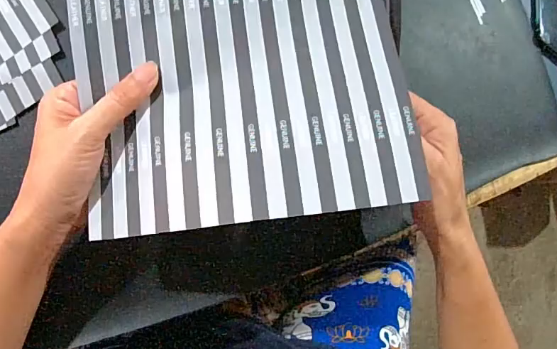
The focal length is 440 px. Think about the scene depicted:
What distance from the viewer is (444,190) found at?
287 millimetres

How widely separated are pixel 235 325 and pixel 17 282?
0.248 metres

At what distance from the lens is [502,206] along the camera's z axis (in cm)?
142.2

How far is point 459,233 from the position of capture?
0.980ft

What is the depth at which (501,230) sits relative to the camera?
1.400m

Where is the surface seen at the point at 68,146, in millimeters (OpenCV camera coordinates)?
(-123, -17, 235)

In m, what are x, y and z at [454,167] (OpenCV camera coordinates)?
(0.126, -0.005, 0.293)

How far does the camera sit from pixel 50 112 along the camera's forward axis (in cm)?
24.9

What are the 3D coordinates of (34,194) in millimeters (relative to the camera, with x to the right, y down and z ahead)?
(-146, 12, 233)

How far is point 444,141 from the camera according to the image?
295 millimetres

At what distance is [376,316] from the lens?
19.15 inches

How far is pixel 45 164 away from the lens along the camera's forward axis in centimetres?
23.7

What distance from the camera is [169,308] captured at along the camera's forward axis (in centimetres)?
33.2
